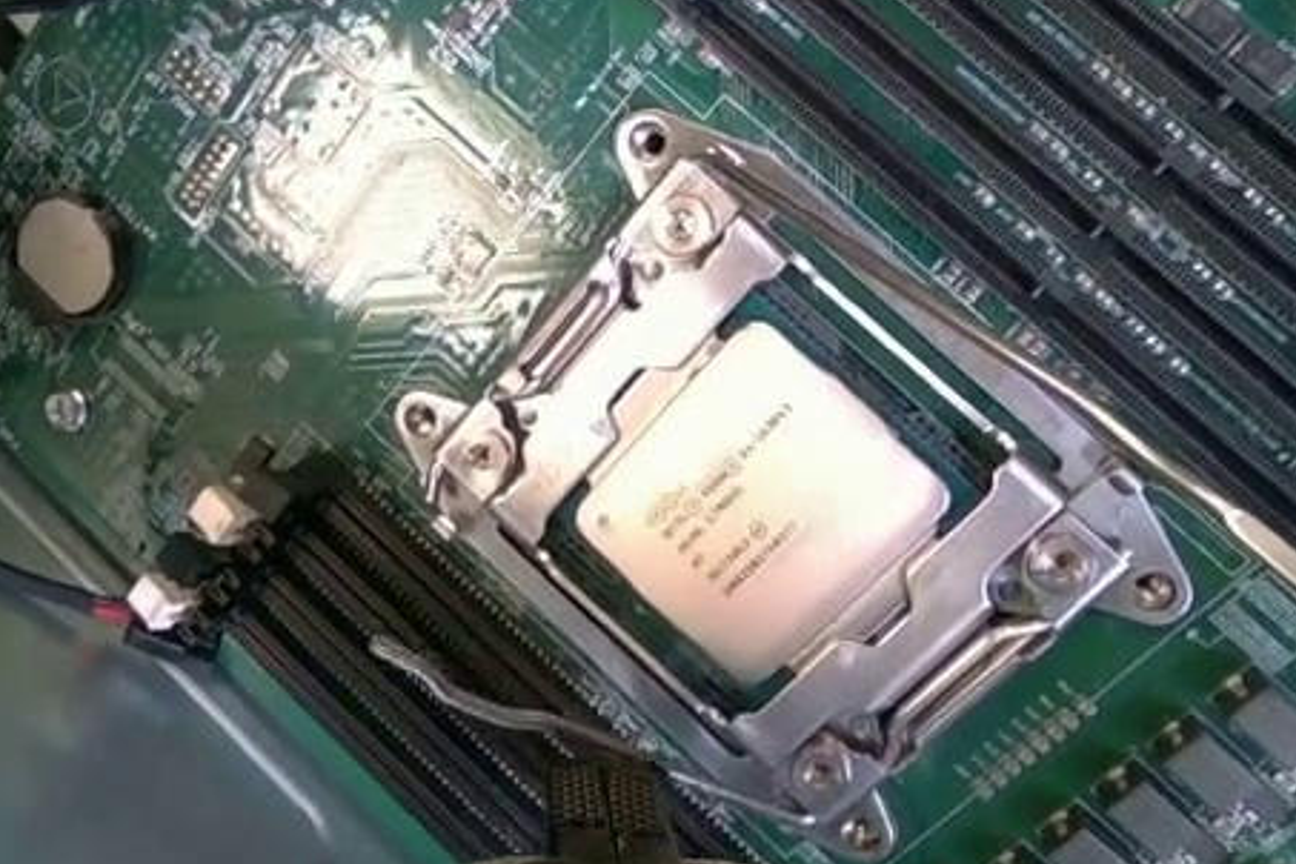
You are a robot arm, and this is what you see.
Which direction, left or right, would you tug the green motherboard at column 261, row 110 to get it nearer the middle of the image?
right
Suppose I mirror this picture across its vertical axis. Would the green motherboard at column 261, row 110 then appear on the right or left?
right
